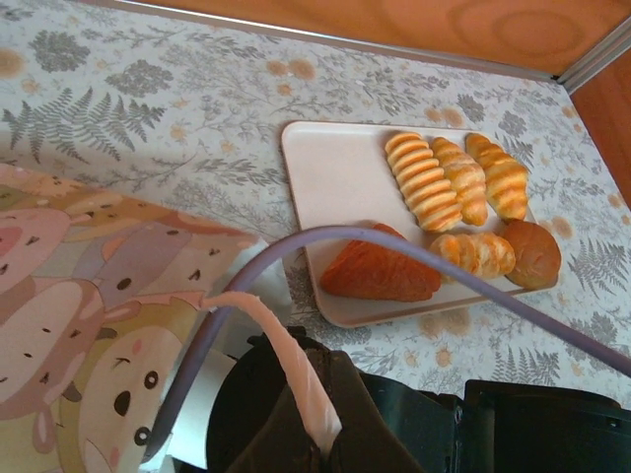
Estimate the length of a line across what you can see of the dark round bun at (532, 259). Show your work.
Physical size ≈ 9.0 cm
Opposite edges: (529, 222), (536, 289)
Apparent size = sqrt((536 - 529)^2 + (289 - 222)^2) = 67 px
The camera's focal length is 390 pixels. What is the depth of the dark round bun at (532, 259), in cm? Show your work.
Depth = focal length * physical size / apparent size = 390 * 9.0 / 67 = 52.4 cm
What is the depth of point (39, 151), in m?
0.382
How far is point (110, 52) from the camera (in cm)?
45.9
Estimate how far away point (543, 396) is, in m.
0.146
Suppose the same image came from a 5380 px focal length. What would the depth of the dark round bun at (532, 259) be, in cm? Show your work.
Depth = focal length * physical size / apparent size = 5380 * 9.0 / 67 = 722.7 cm
